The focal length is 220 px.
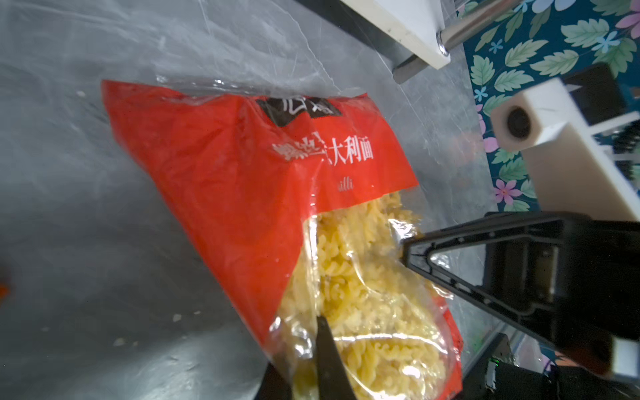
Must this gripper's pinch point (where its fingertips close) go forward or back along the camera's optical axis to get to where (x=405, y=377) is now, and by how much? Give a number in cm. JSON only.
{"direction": "forward", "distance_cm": 2.6}

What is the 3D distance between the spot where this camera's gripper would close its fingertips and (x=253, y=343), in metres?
0.081

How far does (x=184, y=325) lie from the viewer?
0.134 meters

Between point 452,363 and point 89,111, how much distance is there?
0.862ft

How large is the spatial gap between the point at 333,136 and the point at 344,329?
10.2 cm

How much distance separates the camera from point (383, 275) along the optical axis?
0.136 metres

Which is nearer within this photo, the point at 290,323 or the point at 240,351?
the point at 290,323

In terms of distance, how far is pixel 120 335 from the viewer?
0.118m

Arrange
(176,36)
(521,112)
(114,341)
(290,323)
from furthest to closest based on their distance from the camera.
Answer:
(176,36) > (521,112) > (114,341) > (290,323)

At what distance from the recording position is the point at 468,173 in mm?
449

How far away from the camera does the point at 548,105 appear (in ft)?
0.413

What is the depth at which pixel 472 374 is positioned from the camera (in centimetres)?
31.7

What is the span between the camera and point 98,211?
4.75 inches

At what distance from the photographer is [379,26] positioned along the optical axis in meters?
0.226

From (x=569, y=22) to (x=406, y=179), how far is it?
65.2 centimetres

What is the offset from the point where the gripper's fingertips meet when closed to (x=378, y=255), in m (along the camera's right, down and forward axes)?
(0.045, -0.020, 0.044)

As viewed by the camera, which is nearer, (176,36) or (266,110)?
(266,110)

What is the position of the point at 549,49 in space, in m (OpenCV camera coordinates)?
(0.533, -0.314, 0.490)

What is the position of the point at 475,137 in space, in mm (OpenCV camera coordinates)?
(387, -140, 510)

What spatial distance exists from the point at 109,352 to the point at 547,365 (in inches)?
32.27

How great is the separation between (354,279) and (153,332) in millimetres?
116

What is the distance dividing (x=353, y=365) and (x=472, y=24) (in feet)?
1.133

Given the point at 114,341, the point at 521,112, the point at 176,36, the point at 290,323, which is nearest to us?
the point at 290,323

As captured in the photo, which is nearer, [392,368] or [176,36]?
[392,368]

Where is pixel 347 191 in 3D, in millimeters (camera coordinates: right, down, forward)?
(24, -6, 134)

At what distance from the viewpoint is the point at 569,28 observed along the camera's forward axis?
1.526ft

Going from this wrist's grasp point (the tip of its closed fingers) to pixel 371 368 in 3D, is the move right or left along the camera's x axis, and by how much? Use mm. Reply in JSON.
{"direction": "right", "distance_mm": 33}
